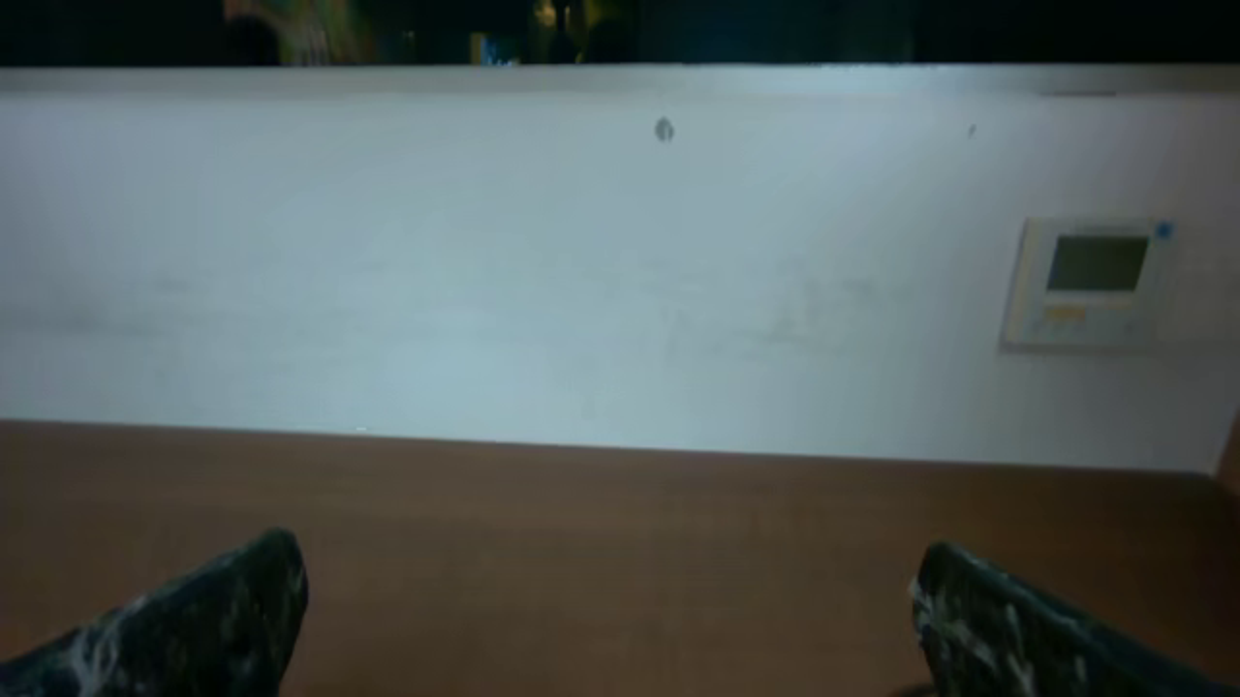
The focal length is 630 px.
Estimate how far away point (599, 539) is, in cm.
55.2
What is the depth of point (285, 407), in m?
0.718
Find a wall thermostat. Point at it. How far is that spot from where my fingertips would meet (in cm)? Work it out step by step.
Where the fingertips would meet: at (613, 576), depth ≈ 9.5 cm
Wall thermostat: at (1095, 281), depth ≈ 59.7 cm
Forward = object depth - fingertip depth = 59.7 - 9.5 = 50.2 cm
Right of the fingertips ≈ 46.2 cm
Down from the fingertips ≈ -9.6 cm
Straight-line distance = sqrt(forward^2 + right^2 + down^2) = sqrt(50.2^2 + 46.2^2 + (-9.6)^2) = 68.9 cm
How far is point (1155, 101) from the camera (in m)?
0.548
